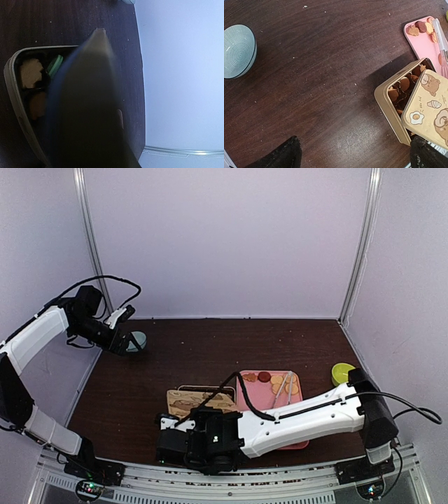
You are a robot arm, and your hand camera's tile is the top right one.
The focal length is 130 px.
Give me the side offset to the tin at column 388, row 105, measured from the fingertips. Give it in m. I'd say 0.070 meters right.
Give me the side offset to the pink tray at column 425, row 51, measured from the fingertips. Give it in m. I'd say 0.237 meters right.
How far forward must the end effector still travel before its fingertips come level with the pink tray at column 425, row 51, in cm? The pink tray at column 425, row 51: 34.1 centimeters.
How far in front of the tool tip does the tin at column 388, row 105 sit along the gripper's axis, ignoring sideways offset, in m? 0.162 meters from the fingertips.
